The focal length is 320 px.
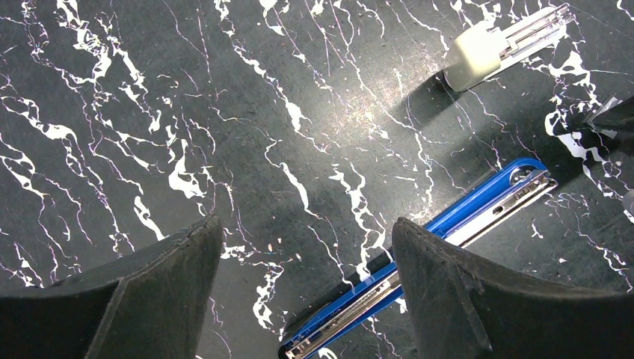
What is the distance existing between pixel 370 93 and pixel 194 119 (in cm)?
16.8

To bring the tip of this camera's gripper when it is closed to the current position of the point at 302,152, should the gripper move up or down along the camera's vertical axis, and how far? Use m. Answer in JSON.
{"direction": "up", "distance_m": 0.046}

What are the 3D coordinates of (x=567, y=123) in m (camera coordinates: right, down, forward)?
(0.228, -0.053, 0.284)

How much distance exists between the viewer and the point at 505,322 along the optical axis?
0.06m

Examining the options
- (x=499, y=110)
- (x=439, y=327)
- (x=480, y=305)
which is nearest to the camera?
(x=480, y=305)

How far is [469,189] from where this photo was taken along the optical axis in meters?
0.29

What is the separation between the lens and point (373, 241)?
303 mm

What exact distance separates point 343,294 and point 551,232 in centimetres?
19.8

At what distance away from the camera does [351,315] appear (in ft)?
0.92

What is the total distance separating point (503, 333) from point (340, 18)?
293mm

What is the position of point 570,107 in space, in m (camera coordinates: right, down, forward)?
(0.230, -0.067, 0.283)

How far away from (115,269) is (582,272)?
36.6 cm

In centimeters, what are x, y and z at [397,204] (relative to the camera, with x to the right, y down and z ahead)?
(8.0, 2.0, 29.9)

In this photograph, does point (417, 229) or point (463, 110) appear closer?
point (417, 229)

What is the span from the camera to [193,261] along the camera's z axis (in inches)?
4.46

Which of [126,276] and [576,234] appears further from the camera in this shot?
[576,234]

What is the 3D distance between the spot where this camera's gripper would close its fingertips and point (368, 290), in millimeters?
162

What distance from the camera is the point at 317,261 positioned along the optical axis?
1.010 ft

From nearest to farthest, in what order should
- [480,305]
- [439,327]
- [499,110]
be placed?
[480,305], [439,327], [499,110]

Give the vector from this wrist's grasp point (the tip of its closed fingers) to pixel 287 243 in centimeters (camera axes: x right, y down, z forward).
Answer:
(-2.0, 4.0, 16.0)

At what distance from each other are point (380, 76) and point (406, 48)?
3.4cm

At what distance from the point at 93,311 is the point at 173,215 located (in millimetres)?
272

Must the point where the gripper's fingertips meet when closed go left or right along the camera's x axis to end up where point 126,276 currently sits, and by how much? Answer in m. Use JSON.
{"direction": "left", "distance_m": 0.042}

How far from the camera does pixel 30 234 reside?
33.0 centimetres

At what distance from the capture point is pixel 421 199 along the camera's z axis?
0.975ft

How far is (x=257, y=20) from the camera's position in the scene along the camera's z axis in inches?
11.82

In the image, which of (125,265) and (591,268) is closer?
(125,265)
